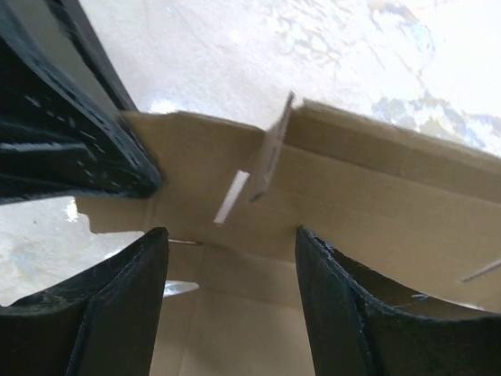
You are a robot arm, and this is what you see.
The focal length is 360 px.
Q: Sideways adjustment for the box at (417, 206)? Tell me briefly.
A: It's 2.5 in right.
